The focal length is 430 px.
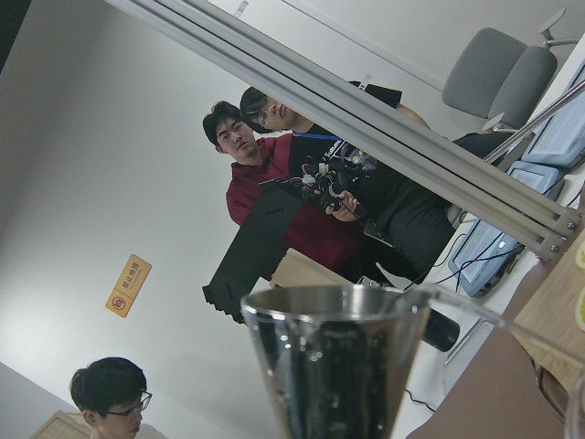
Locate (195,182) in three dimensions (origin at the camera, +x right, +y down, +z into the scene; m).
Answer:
(-0.583, -0.236, 2.536)

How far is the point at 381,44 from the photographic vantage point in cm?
232.3

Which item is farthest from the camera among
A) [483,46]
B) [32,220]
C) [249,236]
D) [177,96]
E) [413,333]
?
[32,220]

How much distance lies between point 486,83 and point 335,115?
6.132ft

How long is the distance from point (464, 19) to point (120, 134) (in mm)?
2055

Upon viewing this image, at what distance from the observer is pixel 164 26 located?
540 millimetres

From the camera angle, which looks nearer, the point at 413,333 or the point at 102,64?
the point at 413,333

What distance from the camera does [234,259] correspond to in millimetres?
1218

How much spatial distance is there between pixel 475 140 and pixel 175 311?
78.72 inches

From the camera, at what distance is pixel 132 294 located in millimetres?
2642

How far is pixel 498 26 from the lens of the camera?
2258mm

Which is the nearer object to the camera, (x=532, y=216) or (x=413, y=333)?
(x=413, y=333)

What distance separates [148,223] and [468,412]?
2.35 meters

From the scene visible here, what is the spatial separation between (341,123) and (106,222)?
241.3 cm

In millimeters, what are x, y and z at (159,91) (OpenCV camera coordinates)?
(-786, -767, 2506)

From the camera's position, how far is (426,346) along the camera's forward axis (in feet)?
3.26

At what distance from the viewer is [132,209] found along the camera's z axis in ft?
8.50

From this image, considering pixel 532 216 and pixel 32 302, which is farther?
pixel 32 302

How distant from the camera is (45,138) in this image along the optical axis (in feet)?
8.54

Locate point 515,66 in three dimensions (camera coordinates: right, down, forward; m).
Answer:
(1.070, -0.747, 2.033)

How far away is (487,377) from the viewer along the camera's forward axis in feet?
1.69

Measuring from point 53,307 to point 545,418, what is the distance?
292.3cm

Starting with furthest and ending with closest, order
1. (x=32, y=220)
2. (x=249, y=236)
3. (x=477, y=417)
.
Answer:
(x=32, y=220), (x=249, y=236), (x=477, y=417)
